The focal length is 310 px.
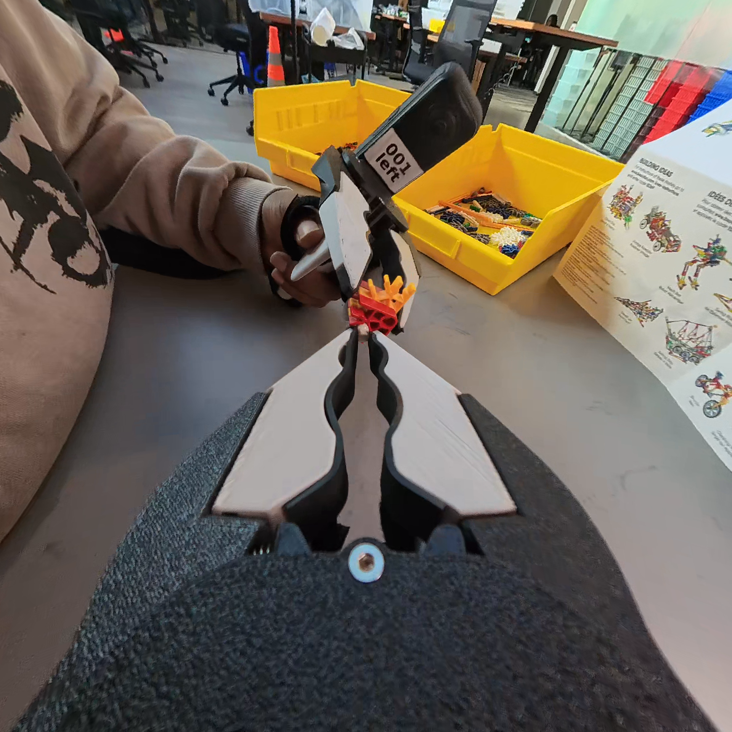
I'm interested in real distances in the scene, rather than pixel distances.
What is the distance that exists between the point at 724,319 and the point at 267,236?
15.26 inches

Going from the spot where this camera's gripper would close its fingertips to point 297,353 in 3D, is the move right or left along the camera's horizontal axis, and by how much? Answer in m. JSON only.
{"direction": "left", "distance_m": 0.059}

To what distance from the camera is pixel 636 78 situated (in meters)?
3.695

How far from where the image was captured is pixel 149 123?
287mm

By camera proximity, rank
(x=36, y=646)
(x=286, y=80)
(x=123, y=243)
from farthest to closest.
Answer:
1. (x=286, y=80)
2. (x=123, y=243)
3. (x=36, y=646)

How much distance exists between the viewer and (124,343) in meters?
0.247

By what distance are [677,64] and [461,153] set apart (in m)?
5.092

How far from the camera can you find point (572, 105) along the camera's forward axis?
169.32 inches

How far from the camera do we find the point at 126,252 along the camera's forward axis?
306 mm

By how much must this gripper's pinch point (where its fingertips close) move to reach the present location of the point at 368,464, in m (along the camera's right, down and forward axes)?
(0.002, 0.081, 0.055)

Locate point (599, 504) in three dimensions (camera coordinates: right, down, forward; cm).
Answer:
(16.0, 9.5, 21.0)

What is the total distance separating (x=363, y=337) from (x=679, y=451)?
0.940 ft

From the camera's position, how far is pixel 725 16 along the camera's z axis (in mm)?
2826

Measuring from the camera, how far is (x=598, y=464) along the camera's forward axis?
0.231m

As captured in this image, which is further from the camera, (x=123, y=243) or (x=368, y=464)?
(x=123, y=243)

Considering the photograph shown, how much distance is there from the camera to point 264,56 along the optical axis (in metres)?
2.351

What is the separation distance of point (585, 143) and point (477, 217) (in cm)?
548.3

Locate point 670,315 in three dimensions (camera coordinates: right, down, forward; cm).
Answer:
(28.2, -4.7, 28.4)

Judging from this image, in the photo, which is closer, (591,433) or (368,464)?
(368,464)

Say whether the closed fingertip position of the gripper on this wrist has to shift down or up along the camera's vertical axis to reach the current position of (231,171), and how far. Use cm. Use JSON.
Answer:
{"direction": "up", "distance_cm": 16.1}

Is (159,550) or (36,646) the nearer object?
(159,550)

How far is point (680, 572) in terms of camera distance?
0.620 feet

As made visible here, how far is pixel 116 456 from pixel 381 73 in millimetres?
6559

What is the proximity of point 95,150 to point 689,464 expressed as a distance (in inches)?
21.93

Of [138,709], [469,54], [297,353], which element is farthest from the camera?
[469,54]

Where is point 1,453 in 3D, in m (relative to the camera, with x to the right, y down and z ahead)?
(-0.195, 0.047, 0.165)

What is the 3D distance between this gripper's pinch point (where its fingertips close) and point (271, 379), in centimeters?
12.0
